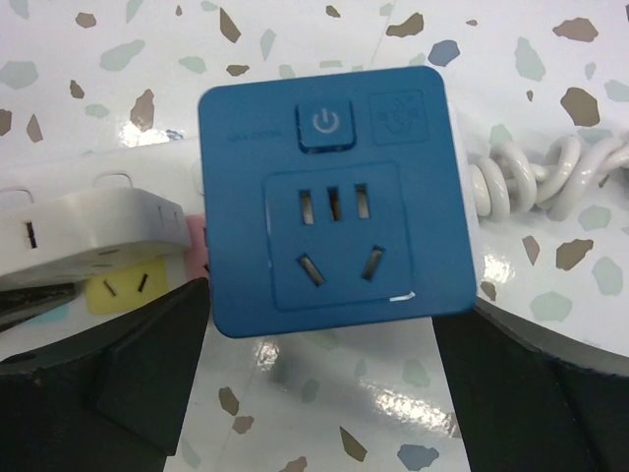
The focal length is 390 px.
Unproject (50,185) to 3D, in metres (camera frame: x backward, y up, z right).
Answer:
(-0.156, 0.023, -0.111)

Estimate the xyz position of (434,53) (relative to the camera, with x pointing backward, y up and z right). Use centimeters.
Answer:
(-18.6, 9.1, 5.5)

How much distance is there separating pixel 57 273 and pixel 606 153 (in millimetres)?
209

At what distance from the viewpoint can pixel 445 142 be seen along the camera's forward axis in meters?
0.09

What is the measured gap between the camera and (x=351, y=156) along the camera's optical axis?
0.288ft

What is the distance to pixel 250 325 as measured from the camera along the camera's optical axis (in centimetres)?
8.4

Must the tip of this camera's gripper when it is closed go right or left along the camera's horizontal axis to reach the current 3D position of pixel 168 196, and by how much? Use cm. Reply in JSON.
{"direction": "left", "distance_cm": 6.0}

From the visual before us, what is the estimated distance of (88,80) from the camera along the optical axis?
0.618 ft

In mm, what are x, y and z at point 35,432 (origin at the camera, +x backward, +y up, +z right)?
(-63, -31, -47)

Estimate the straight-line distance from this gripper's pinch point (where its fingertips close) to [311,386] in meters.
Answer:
0.06

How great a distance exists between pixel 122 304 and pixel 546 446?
0.15 meters

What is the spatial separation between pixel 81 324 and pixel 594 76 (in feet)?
0.90

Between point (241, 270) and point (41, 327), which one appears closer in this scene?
point (241, 270)

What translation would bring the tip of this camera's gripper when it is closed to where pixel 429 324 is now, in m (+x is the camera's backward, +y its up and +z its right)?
(-0.032, -0.021, 0.052)

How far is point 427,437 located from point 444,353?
0.07m

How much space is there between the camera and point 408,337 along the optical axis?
181 mm

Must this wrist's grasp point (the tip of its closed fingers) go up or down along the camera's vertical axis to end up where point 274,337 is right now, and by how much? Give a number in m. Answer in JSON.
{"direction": "down", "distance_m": 0.027}

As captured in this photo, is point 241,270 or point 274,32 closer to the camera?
point 241,270

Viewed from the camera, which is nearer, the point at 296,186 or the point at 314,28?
the point at 296,186

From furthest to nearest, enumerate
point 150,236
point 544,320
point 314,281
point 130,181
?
point 544,320
point 130,181
point 150,236
point 314,281

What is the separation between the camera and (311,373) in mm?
181

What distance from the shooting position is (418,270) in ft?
0.28

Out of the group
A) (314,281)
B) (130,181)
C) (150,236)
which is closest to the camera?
(314,281)

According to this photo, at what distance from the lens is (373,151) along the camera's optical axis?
0.289 feet

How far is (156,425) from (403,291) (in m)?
0.08

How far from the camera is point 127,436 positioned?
0.09 metres

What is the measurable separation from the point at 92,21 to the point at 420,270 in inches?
8.12
